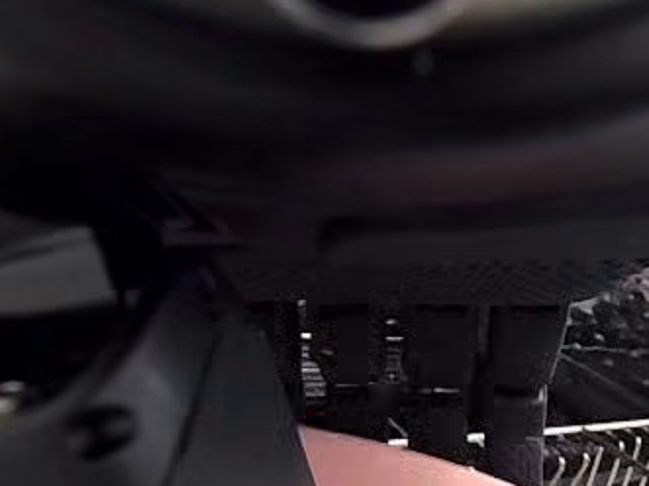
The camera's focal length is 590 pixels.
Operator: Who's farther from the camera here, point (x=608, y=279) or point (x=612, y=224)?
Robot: point (x=608, y=279)
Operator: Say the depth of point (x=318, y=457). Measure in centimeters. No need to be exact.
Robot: 10
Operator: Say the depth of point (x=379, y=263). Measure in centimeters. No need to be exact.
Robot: 8
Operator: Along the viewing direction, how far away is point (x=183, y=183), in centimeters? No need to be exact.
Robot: 5
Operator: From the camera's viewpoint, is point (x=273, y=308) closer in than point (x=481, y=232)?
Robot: Nope.
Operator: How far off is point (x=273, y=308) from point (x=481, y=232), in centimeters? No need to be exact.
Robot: 6
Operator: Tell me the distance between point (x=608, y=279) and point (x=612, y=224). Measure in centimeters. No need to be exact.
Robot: 4
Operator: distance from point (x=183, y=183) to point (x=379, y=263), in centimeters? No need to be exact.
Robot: 3
